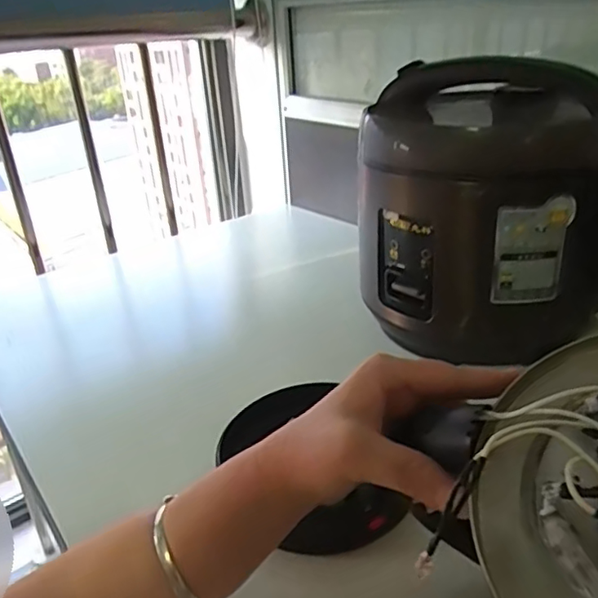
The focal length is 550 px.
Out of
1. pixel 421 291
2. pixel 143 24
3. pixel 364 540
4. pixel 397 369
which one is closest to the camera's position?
pixel 397 369

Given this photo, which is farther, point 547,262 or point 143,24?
point 143,24

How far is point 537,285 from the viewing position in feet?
1.572

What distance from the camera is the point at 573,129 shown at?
17.16 inches

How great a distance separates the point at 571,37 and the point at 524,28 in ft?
3.184

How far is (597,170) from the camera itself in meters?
0.448

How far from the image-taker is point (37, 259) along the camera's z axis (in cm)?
99.2

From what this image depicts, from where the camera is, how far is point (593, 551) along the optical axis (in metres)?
0.198

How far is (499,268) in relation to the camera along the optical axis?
1.550ft

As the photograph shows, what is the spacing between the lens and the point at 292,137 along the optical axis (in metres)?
1.017

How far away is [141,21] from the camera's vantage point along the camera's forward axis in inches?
35.31

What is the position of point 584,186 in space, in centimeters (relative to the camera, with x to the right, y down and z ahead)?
(24.1, -9.5, 45.3)

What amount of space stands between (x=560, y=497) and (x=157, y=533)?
210mm

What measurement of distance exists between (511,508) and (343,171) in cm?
86.1

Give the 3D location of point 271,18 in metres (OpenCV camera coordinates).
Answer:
(-0.050, -0.516, 0.992)

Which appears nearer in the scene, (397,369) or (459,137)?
(397,369)

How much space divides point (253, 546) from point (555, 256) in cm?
34.1

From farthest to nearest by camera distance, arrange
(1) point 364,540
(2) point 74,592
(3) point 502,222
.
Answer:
1. (3) point 502,222
2. (1) point 364,540
3. (2) point 74,592

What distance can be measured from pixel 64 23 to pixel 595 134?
727 millimetres

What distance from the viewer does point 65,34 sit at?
83.2cm

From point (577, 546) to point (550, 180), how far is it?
1.101ft

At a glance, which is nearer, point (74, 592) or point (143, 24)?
point (74, 592)

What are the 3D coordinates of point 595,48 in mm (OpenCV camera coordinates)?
(385, -325, 687)
